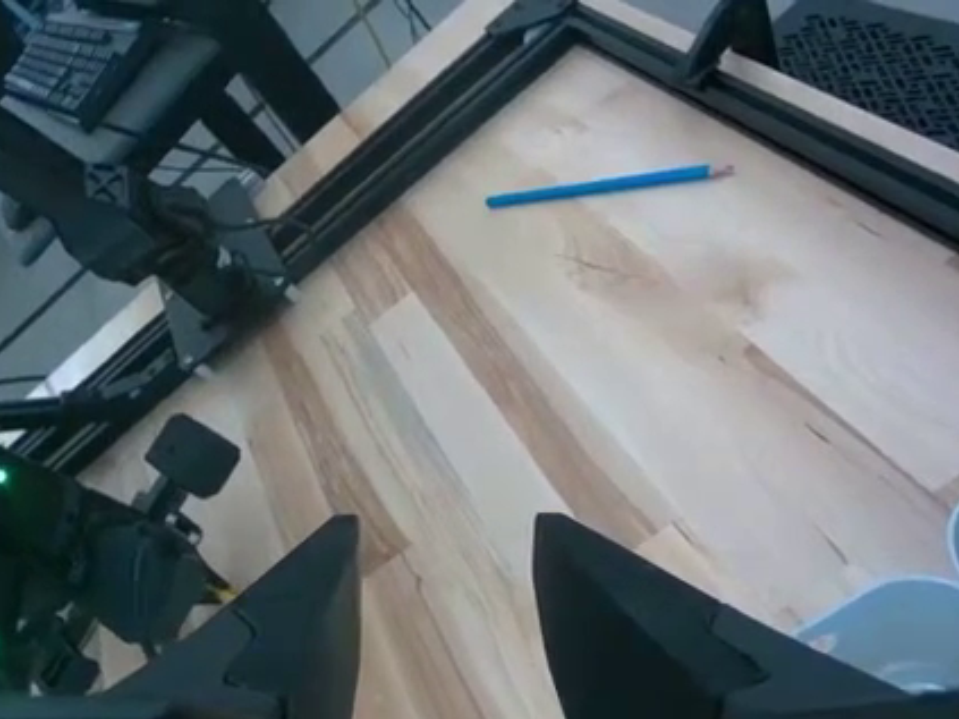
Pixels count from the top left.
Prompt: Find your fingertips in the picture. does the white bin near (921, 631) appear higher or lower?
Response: Lower.

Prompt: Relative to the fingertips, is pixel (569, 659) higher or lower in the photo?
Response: Lower.

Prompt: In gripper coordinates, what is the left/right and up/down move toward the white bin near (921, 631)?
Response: Right by 18.5 cm, then down by 11.0 cm.

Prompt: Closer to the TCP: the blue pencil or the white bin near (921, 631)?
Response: The white bin.

